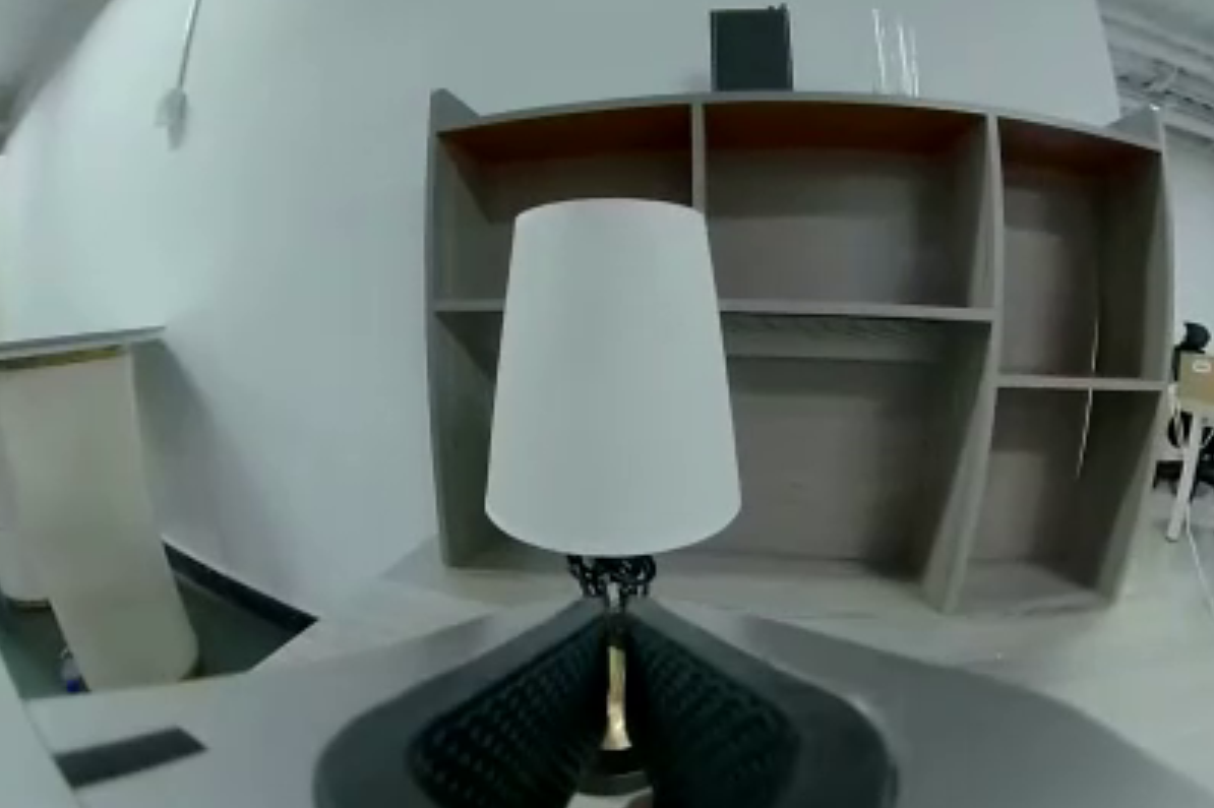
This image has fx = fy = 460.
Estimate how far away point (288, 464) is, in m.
0.81
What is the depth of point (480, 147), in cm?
54.6
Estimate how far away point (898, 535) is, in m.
0.55
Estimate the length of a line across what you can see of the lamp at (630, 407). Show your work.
Physical size ≈ 12.3 cm
Endpoints: (495, 398), (729, 414)
Size in pixels = sqrt((729 - 495)^2 + (414 - 398)^2) = 235 px
